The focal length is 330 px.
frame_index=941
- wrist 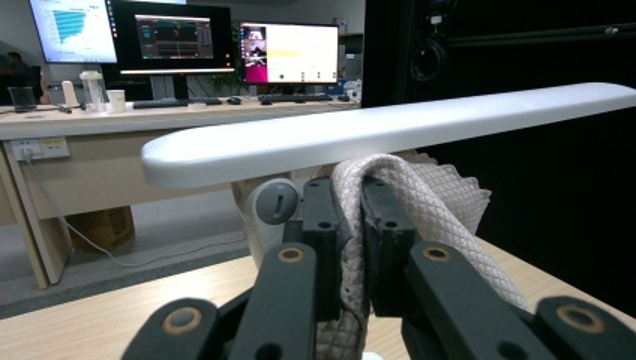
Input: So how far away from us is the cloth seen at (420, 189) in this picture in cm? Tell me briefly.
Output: Roughly 11 cm from the viewpoint.
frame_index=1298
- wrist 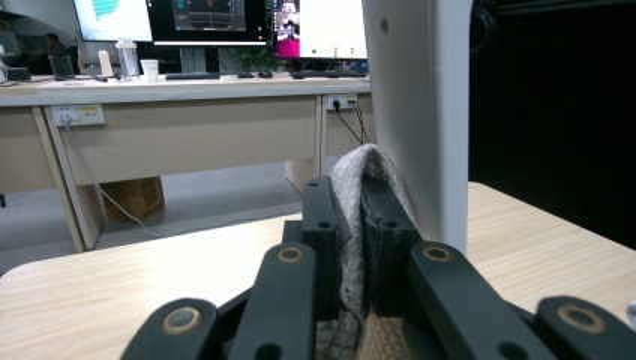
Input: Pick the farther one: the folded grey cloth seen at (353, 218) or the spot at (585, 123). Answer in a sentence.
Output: The spot at (585, 123) is more distant.
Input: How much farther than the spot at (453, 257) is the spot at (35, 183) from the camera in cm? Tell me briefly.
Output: Close to 130 cm.
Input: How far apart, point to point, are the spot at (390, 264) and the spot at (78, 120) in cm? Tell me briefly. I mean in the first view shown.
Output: Estimated: 162 cm.
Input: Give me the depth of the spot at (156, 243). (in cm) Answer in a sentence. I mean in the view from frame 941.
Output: The camera is 185 cm from the spot at (156, 243).
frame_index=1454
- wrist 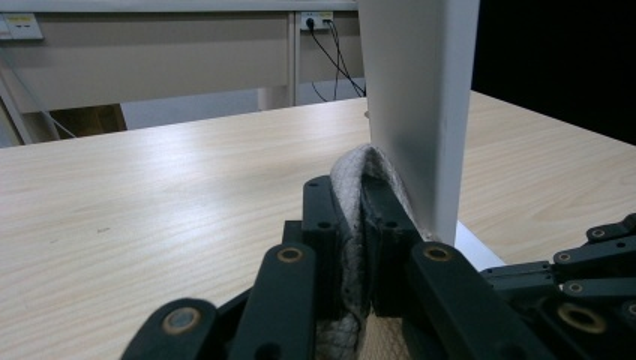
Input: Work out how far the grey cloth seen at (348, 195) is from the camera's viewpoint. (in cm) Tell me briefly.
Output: 10 cm or so.
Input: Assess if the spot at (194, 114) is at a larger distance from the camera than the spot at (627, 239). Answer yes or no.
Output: yes
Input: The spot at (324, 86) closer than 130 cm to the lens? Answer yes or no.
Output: no
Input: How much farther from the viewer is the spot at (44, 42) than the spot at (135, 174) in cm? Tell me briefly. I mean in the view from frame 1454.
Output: by 87 cm
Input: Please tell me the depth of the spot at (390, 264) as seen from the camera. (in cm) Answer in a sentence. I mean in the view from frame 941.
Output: That's 8 cm.
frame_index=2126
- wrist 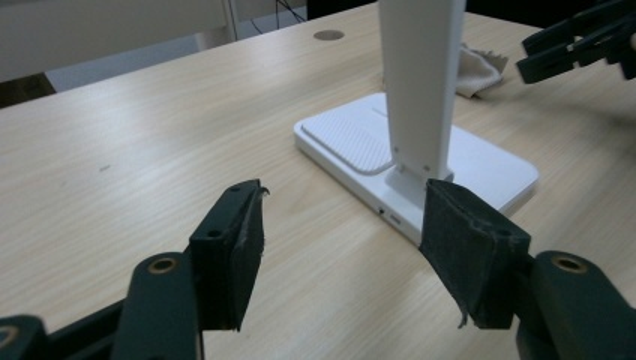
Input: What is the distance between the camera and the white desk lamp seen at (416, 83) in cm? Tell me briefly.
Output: Looks like 16 cm.
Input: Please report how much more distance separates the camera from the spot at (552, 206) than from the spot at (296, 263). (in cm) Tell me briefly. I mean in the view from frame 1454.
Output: 24 cm, approximately.
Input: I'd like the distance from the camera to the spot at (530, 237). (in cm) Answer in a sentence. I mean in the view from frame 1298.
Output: It's 50 cm away.
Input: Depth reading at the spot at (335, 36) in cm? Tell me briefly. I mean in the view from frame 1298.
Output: About 195 cm.
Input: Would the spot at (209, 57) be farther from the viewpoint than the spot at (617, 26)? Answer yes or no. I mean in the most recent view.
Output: yes
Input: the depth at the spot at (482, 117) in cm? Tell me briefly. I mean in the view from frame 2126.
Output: Roughly 32 cm from the viewpoint.
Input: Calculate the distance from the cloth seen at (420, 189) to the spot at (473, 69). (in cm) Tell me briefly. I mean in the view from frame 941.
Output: ~140 cm
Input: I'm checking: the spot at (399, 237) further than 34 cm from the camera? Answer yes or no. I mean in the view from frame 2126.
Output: no
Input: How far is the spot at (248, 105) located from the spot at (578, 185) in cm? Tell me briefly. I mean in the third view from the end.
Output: About 137 cm, straight-line.
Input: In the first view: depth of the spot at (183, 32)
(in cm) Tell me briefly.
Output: 177 cm, roughly.
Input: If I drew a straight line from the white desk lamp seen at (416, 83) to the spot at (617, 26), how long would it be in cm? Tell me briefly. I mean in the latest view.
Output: Roughly 23 cm in a straight line.
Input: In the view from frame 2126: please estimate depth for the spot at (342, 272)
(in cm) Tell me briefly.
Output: Looks like 20 cm.
